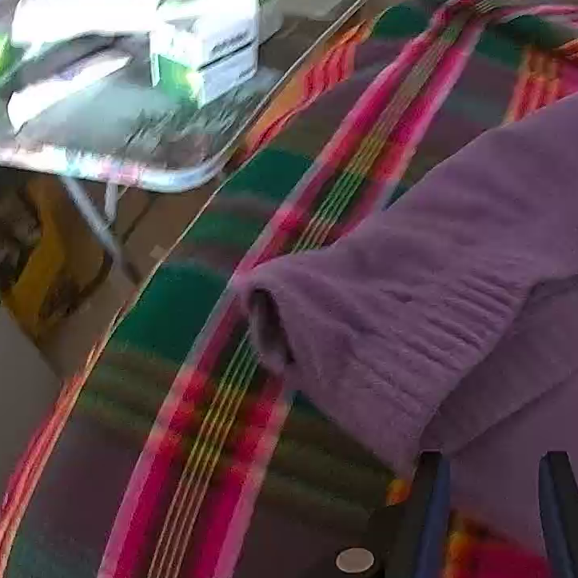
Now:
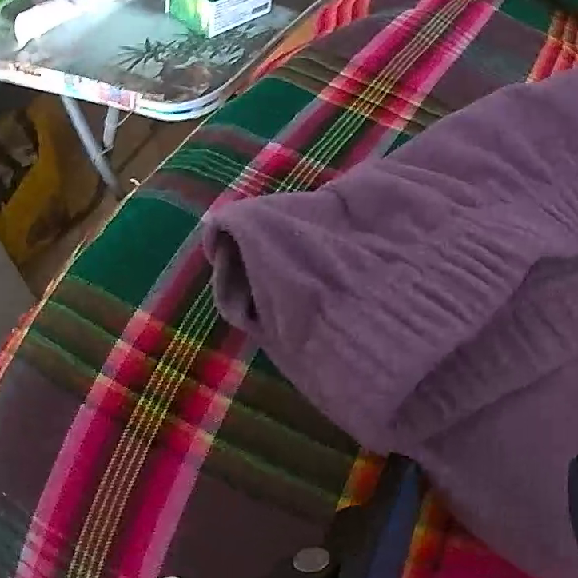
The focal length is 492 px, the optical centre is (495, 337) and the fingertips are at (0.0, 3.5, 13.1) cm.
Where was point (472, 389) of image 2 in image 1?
[489, 406]
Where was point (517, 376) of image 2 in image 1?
[528, 391]
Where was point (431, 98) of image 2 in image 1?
[422, 148]
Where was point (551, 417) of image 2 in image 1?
[562, 424]
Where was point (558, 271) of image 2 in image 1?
[555, 292]
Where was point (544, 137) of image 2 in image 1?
[528, 173]
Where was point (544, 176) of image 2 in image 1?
[533, 208]
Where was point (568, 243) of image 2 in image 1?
[561, 265]
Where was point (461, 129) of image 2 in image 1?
[454, 175]
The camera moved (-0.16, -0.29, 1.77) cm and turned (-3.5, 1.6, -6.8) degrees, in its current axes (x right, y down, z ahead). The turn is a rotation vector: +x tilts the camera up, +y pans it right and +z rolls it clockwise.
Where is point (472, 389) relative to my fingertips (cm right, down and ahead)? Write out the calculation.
In image 1: (489, 406)
Lens distortion: small
Without the rotation = (489, 406) rotated by (3.5, -1.6, 6.8) degrees = (469, 374)
Parallax in y = 374 - 389 = -15 px
Pixels from centre = 374 - 337 = 37 px
Depth = (focal length · move down - pixels from centre · move ahead) / parallax = (492 · (-0.29) - 37 · 1.77) / (-15) = (-142.68 - 65.49) / (-15) = -208.17 / (-15) = 13.9 cm
Right of the camera = (x - centre x) · depth / focal length = (472 - 495) · 13.9 / 492 = -0.6 cm
Down from the camera = (y - centre y) · depth / focal length = (389 - 337) · 13.9 / 492 = 1.5 cm
From the fingertips = (right, down, depth) - fingertips = (-0.6, 1.5, 13.9) - (0.0, 3.5, 13.1) = (-0.6, -2.0, 0.8) cm
Between the fingers? maybe
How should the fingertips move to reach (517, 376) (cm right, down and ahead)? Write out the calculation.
In image 1: (528, 391)
Lens distortion: small
Without the rotation = (528, 391) rotated by (3.5, -1.6, 6.8) degrees = (509, 363)
Parallax in y = 363 - 376 = -13 px
Pixels from centre = 363 - 337 = 26 px
Depth = (focal length · move down - pixels from centre · move ahead) / parallax = (492 · (-0.29) - 26 · 1.77) / (-13) = (-142.68 - 46.02) / (-13) = -188.7 / (-13) = 14.5 cm
Right of the camera = (x - centre x) · depth / focal length = (517 - 495) · 14.5 / 492 = 0.6 cm
Down from the camera = (y - centre y) · depth / focal length = (376 - 337) · 14.5 / 492 = 1.1 cm
From the fingertips = (right, down, depth) - fingertips = (0.6, 1.1, 14.5) - (0.0, 3.5, 13.1) = (0.6, -2.4, 1.4) cm
Between the fingers? no
